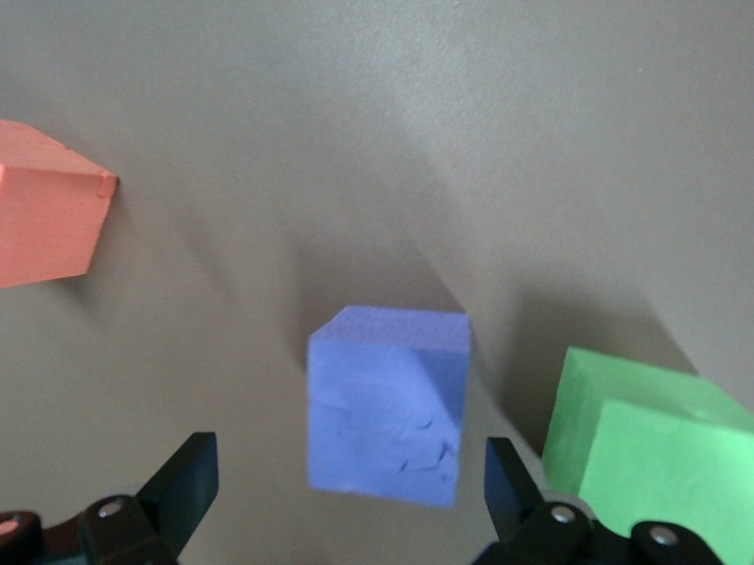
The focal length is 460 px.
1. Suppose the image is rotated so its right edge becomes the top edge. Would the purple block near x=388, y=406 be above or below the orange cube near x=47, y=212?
above
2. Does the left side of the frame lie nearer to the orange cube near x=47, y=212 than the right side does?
yes
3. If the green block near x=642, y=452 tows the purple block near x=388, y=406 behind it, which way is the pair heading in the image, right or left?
right
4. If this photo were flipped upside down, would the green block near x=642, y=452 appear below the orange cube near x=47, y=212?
no
